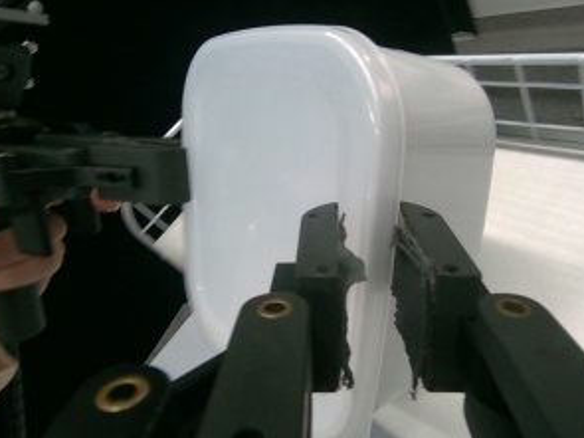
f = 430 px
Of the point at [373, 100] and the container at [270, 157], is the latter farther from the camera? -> Yes.
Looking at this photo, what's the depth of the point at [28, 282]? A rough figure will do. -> 0.23 meters.
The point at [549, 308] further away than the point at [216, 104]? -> Yes.
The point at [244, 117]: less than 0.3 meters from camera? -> Yes.
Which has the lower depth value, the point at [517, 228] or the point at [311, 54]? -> The point at [311, 54].
